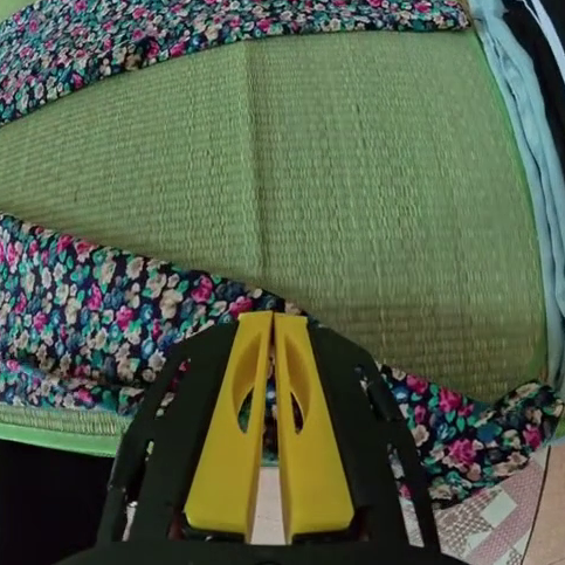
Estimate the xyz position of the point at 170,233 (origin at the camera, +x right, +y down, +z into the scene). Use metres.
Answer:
(-0.073, -0.033, 0.208)

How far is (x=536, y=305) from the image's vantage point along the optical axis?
18.7 cm

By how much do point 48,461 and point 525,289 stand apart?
0.37 meters

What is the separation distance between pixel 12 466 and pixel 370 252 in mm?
312

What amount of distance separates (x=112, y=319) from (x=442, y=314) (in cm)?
20.7

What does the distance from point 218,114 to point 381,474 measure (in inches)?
9.33

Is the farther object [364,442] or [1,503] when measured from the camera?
[1,503]

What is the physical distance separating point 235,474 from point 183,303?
14.0 centimetres

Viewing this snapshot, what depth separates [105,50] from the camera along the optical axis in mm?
226

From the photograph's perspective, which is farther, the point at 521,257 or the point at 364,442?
the point at 521,257

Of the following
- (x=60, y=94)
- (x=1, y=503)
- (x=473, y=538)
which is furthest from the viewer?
(x=473, y=538)

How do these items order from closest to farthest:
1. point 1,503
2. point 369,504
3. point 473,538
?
point 369,504 → point 1,503 → point 473,538

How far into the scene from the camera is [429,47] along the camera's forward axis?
22.5cm

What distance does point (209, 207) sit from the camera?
0.686 feet

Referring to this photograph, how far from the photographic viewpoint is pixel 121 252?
199 mm

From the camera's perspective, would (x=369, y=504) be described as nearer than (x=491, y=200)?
Yes

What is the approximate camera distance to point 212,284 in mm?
191

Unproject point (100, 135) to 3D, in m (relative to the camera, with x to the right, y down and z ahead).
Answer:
(-0.142, -0.121, 0.226)

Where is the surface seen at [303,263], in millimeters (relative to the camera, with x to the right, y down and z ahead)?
(13, -12, 200)

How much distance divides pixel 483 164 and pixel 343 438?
22.3 centimetres

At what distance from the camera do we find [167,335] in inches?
7.37

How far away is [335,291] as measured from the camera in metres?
0.20

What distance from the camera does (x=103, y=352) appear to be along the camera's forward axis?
19.0 cm
